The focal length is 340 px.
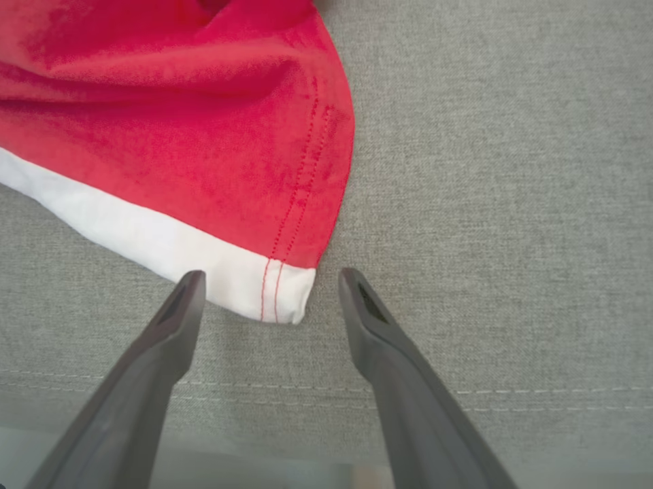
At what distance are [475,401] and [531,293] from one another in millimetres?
43

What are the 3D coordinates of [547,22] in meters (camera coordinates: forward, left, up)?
(0.151, -0.092, 0.093)

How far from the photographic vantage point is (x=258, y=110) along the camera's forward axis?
13.5 centimetres

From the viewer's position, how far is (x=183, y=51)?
4.95 inches

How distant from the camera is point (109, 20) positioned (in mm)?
118

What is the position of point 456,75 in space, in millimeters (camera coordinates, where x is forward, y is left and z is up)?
(145, -52, 68)

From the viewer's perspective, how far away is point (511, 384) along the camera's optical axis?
12.2cm

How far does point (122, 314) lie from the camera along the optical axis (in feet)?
0.423

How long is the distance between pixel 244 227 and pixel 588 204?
124 millimetres

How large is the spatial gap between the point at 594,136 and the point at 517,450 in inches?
4.71

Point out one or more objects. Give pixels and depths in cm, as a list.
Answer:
- garment (134,136): 13.4 cm

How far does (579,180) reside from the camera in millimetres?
129

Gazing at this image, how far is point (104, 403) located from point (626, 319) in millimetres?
155

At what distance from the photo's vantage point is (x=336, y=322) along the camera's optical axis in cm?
12.6

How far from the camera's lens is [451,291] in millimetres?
122

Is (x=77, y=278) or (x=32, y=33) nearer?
(x=32, y=33)
